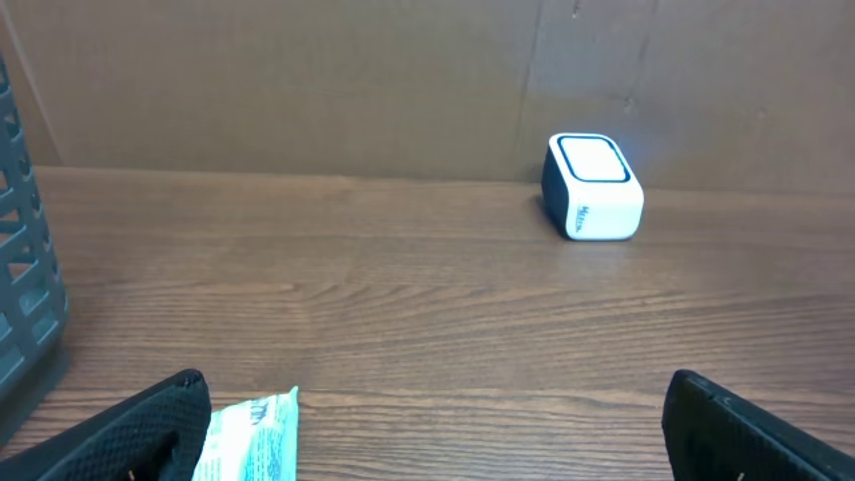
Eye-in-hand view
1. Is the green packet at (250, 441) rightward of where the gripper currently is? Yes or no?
No.
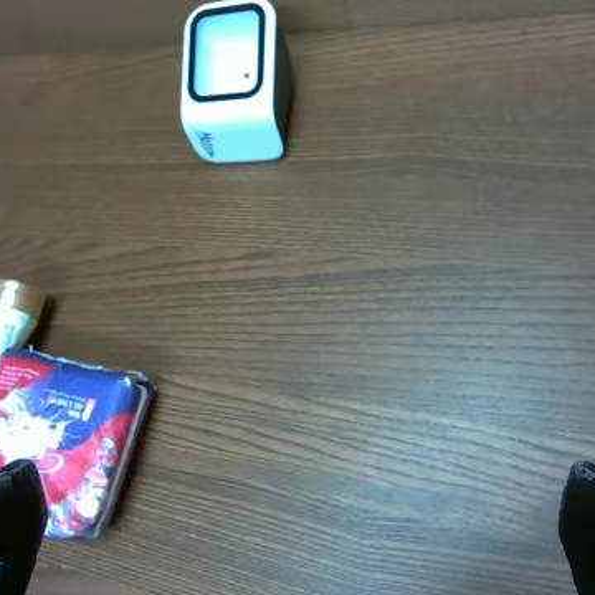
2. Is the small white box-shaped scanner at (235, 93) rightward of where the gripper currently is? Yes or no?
No.
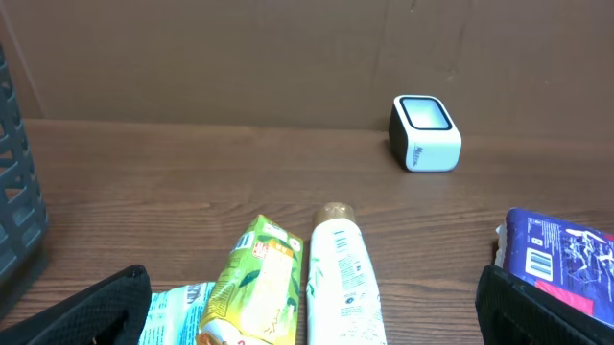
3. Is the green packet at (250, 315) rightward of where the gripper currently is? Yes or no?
No.
